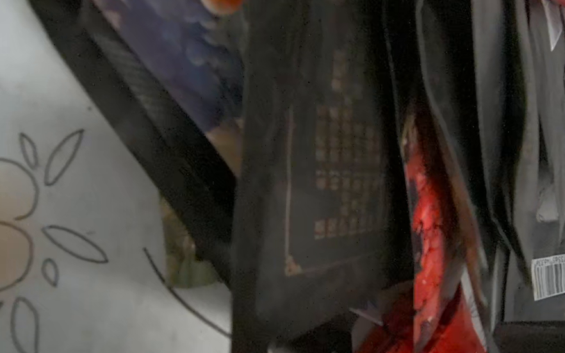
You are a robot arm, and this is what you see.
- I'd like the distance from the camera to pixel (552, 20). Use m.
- ~0.137 m
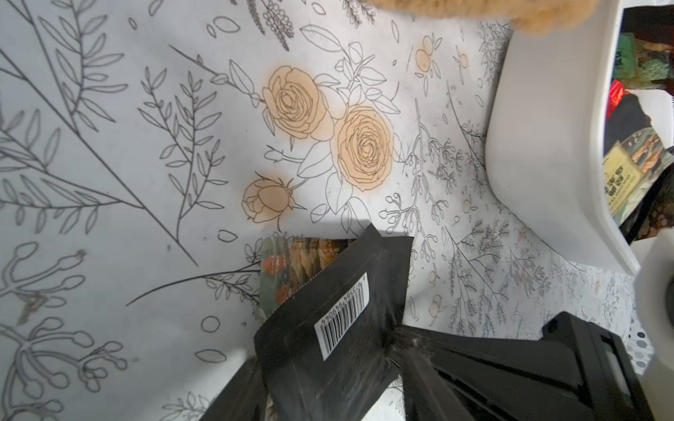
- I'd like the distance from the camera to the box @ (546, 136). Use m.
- ~0.158 m
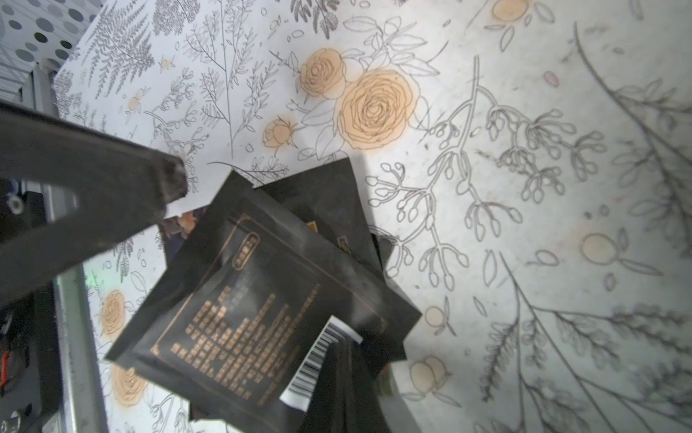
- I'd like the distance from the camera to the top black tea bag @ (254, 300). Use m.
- ~0.090 m
